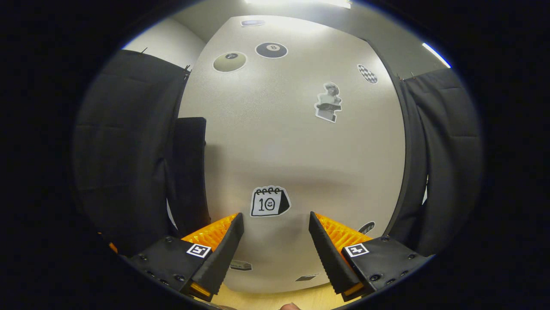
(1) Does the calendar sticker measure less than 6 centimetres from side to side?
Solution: yes
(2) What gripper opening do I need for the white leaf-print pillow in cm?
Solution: not found
